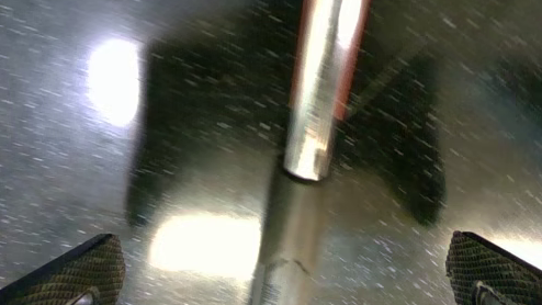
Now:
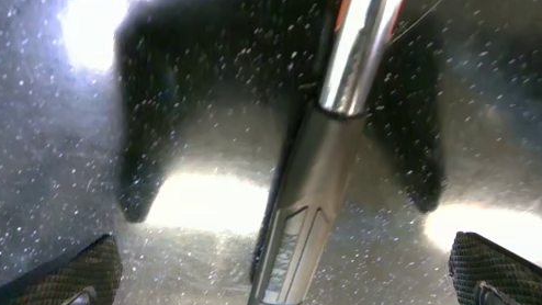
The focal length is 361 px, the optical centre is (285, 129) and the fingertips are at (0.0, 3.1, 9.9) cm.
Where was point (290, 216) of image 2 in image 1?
[271, 270]
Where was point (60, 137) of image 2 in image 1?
[69, 203]
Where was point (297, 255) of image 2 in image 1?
out of view
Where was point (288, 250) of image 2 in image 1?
[273, 301]
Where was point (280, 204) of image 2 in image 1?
[263, 258]
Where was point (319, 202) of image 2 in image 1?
[296, 255]
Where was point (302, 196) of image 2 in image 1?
[281, 250]
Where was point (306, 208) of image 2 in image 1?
[285, 261]
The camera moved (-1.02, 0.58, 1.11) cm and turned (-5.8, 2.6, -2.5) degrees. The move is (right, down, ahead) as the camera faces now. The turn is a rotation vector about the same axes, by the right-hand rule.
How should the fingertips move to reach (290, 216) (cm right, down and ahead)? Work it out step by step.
Same point in image 1: (271, 270)
Lens distortion: small
With the camera's turn undone = (271, 270) rotated by (5.8, -2.6, 2.5) degrees = (250, 229)
Disparity in x = 250 - 290 = -40 px
Pixels from centre = 250 - 285 = -35 px
Depth = (focal length * move right - pixels from centre * move ahead) / disparity = (361 * (-1.02) - (-35) * 1.11) / (-40) = (-368.22 - (-38.85)) / (-40) = -329.37 / (-40) = 8.2 cm
Right of the camera = (x - centre x) * depth / focal length = (290 - 285) * 8.2 / 361 = 0.1 cm
Down from the camera = (y - centre y) * depth / focal length = (216 - 129) * 8.2 / 361 = 2.0 cm
Offset = (right, down, depth) - fingertips = (0.1, 2.0, 8.2) - (0.0, 3.1, 9.9) = (0.1, -1.1, -1.7) cm
Would the fingertips close on that exact spot? maybe
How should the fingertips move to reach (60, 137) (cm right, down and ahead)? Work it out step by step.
Same point in image 1: (69, 203)
Lens distortion: small
With the camera's turn undone = (69, 203) rotated by (5.8, -2.6, 2.5) degrees = (47, 157)
Disparity in y = 157 - 137 = 20 px
Pixels from centre = 157 - 129 = 28 px
Depth = (focal length * move down - pixels from centre * move ahead) / disparity = (361 * 0.58 - 28 * 1.11) / 20 = (209.38 - 31.08) / 20 = 178.3 / 20 = 8.9 cm
Right of the camera = (x - centre x) * depth / focal length = (60 - 285) * 8.9 / 361 = -5.5 cm
Down from the camera = (y - centre y) * depth / focal length = (137 - 129) * 8.9 / 361 = 0.2 cm
Offset = (right, down, depth) - fingertips = (-5.5, 0.2, 8.9) - (0.0, 3.1, 9.9) = (-5.5, -2.9, -1.0) cm
Would the fingertips close on that exact spot? no
